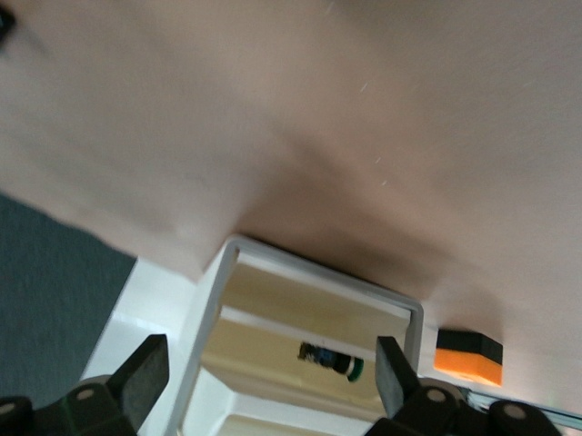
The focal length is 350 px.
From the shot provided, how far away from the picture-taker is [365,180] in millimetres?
247

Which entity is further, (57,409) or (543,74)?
(543,74)

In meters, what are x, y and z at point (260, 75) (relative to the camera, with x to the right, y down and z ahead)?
(-0.018, -0.077, 0.186)

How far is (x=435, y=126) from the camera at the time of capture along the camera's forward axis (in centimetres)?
18.3

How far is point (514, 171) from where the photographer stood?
0.20 meters

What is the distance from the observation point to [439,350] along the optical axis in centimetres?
58.0

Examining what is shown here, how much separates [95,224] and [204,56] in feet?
1.71

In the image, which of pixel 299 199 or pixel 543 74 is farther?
pixel 299 199

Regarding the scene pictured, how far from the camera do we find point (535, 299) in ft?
1.17

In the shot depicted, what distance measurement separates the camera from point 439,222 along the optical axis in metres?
0.27

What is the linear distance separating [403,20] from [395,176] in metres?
0.11

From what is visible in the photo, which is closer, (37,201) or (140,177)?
(140,177)

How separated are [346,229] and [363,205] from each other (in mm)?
56

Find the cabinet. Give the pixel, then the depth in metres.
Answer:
[217, 300], 0.386 metres

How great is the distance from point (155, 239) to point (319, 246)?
12.31 inches

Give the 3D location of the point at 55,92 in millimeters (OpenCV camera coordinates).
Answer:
(-176, -96, 258)

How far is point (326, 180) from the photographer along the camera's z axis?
26.2cm

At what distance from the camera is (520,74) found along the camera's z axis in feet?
0.47
